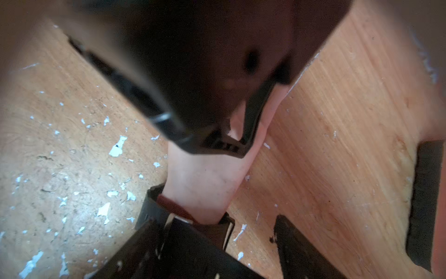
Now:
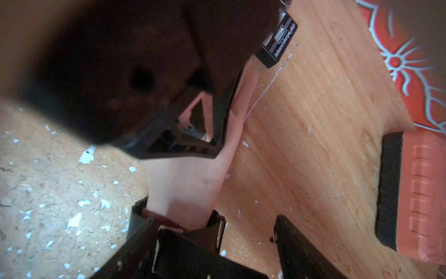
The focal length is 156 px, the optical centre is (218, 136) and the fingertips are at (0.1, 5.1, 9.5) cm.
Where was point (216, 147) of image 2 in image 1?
[246, 147]
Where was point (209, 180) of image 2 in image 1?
[227, 179]
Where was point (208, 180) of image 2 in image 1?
[226, 179]
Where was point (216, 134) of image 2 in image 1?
[246, 133]
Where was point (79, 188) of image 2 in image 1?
[108, 179]
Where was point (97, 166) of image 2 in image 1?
[125, 160]
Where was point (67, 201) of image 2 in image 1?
[98, 191]
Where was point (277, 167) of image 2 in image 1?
[298, 171]
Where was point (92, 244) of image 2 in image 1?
[118, 234]
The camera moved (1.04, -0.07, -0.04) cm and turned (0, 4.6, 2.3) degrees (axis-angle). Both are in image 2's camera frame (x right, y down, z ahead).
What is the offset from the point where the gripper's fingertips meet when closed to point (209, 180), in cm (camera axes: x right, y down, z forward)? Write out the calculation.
Match in image 1: (227, 179)
Lens distortion: small
Corrected for the turn = (227, 179) rotated by (0, -4.6, -2.3) degrees = (216, 179)
Disparity in x = 216 − 209 = 7 px, too small to triangulate
Depth ≈ 13.1 cm
Right of the camera ≈ -0.8 cm
Down from the camera ≈ 3.5 cm
From the fingertips = (right, down, depth) − fingertips = (-0.8, 3.5, 13.1) − (0.1, 5.1, 9.5) = (-0.9, -1.6, 3.6) cm
If I closed now, would that point be between the fingertips? no
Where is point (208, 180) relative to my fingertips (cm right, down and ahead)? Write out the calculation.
Match in image 1: (226, 179)
Lens distortion: small
Corrected for the turn = (226, 179) rotated by (0, -4.6, -2.3) degrees = (215, 179)
Disparity in x = 215 − 208 = 7 px, too small to triangulate
Depth ≈ 13.0 cm
Right of the camera ≈ -0.8 cm
Down from the camera ≈ 3.4 cm
From the fingertips = (right, down, depth) − fingertips = (-0.8, 3.4, 13.0) − (0.1, 5.1, 9.5) = (-0.9, -1.7, 3.5) cm
If I closed now, would that point be between the fingertips? no
